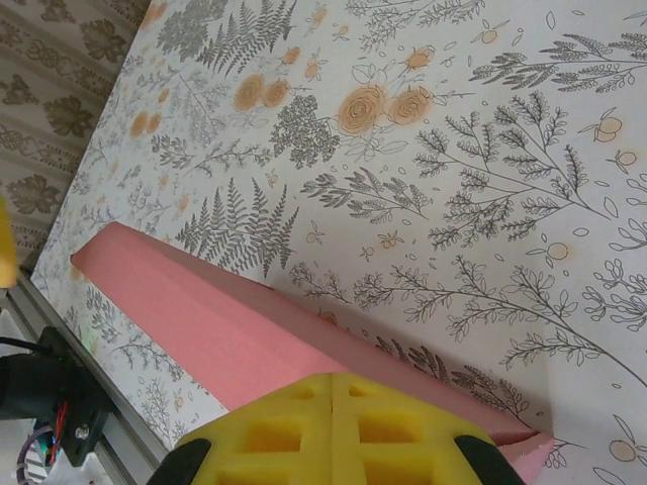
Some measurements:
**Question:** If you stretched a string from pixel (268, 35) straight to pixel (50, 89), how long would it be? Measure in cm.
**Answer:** 44.1 centimeters

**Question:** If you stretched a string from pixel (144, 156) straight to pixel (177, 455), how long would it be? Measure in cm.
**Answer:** 49.6 centimeters

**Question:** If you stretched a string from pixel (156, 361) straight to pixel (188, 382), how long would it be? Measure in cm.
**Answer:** 5.4 centimeters

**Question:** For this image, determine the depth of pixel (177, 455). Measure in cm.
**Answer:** 5.9 centimeters

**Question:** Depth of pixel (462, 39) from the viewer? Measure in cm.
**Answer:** 26.4 centimeters

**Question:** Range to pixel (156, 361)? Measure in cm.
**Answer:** 36.3 centimeters

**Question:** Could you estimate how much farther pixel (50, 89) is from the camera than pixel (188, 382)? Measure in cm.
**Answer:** 29.2 centimeters

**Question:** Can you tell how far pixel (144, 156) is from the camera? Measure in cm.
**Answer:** 48.9 centimeters

